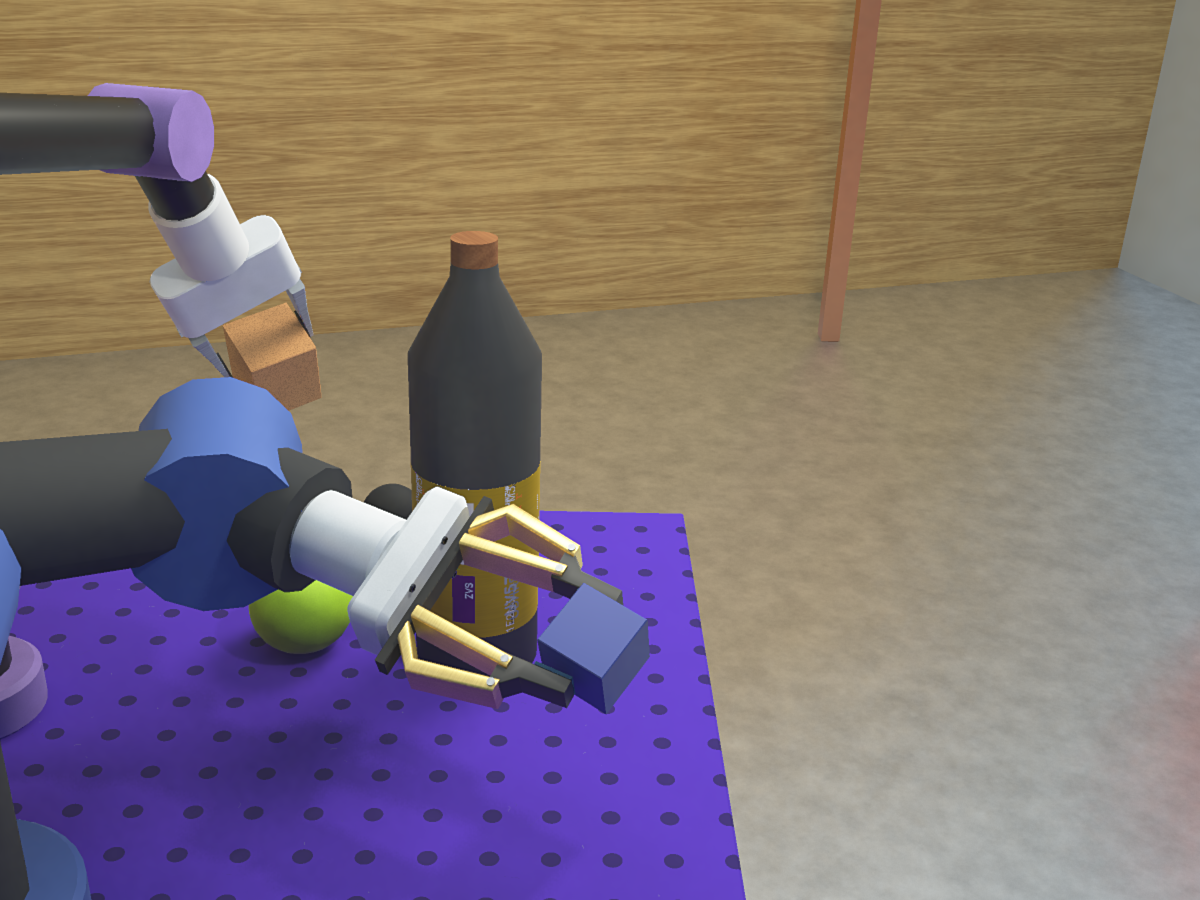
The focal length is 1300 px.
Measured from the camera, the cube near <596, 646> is 67.3 cm away.
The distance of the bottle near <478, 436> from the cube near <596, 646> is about 20.5 cm.
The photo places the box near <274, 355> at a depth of 117.6 cm.
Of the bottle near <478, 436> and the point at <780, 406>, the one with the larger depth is the point at <780, 406>.
